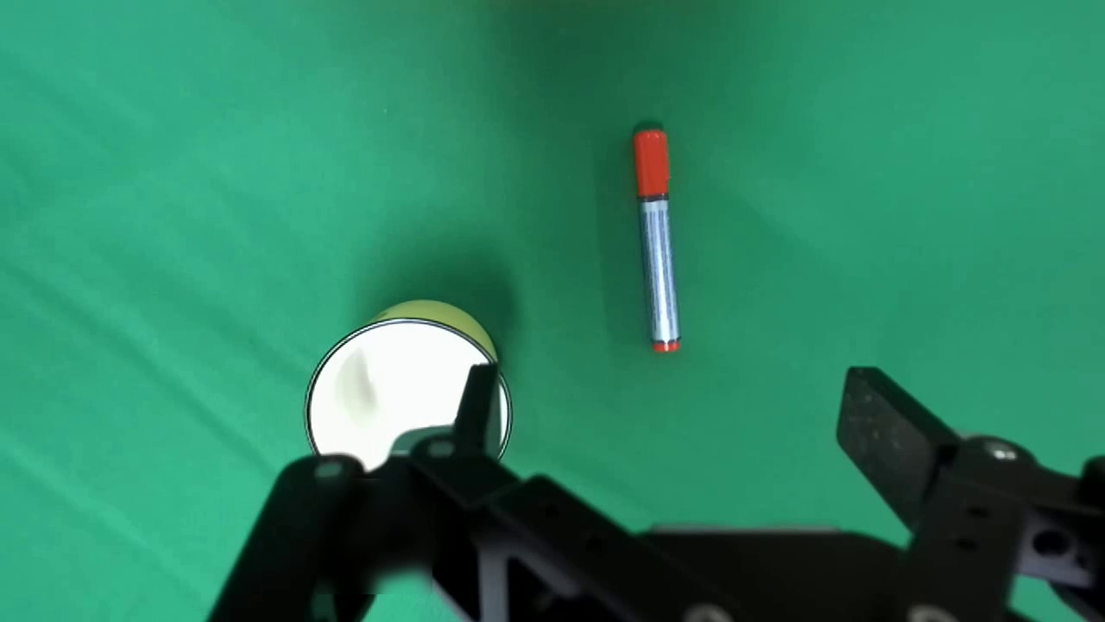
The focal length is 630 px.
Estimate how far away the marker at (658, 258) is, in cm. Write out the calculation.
True span ≈ 13.1 cm
Endpoints: (649, 129), (666, 352)
Apparent span = √((666 − 649)² + (352 − 129)²) = 224 px
Depth = focal length × true span / apparent span = 630 × 13.1 / 224 = 36.8 cm
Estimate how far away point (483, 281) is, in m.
0.38
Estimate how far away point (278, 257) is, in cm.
36.3
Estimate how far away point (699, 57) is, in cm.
36.9
